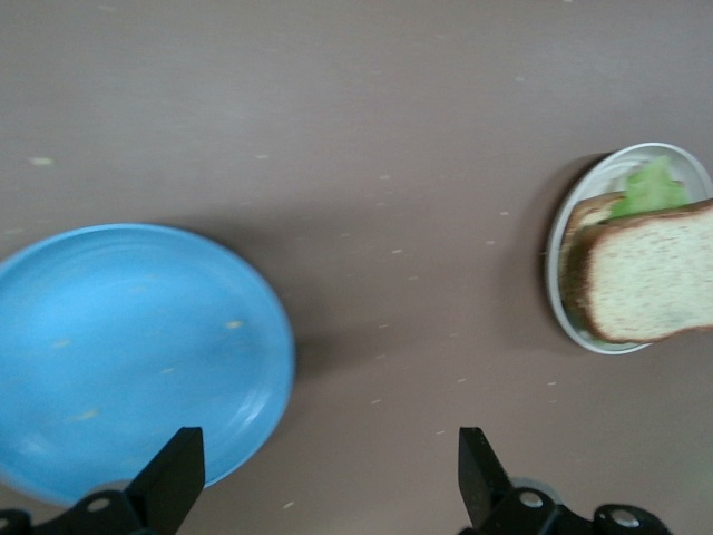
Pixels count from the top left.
**Question:** Let me know whether the point at 360,344 is farther from the camera than 9.6in. Answer yes or no.
**Answer:** yes

**Question:** Any sandwich in view? Answer yes or no.
**Answer:** yes

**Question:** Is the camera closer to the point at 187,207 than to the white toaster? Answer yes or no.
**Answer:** I don't see any white toaster in this image.

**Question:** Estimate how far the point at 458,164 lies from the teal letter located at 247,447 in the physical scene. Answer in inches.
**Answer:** I don't see any teal letter in this image.

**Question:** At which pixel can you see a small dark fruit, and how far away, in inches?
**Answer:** No small dark fruit in view, so I can't say.

